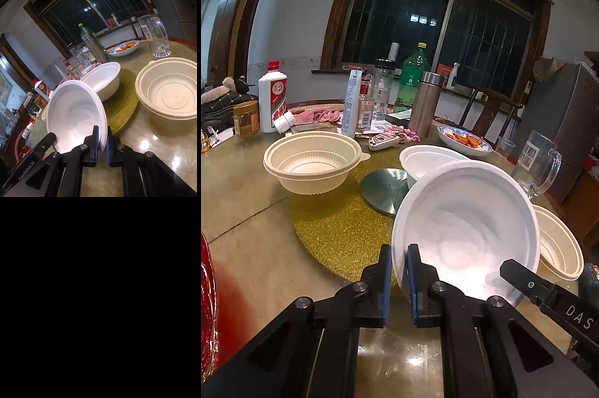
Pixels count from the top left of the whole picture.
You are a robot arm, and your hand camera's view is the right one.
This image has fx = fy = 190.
Range to the gold mat at [341, 227]? Reply in plain English.
From the lens, the gold mat at [341, 227] is about 224 millimeters away.
Verify: the spot at [415, 258] has smaller depth from the camera than the bench at [255, 214]. Yes or no?
Yes.
Quick one: depth of the spot at [446, 82]? Reply in plain English.
The distance between the camera and the spot at [446, 82] comes out to 1378 millimeters.
